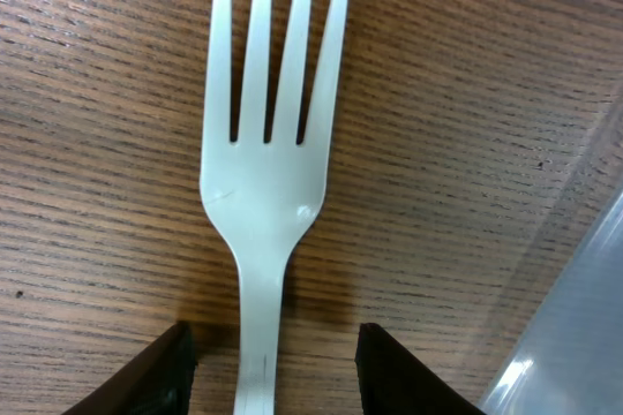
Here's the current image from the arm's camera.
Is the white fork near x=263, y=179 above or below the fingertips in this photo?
above

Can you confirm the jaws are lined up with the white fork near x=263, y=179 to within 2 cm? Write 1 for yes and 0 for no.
0

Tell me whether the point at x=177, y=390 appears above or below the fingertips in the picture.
below

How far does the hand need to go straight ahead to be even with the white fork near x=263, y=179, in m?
0.006

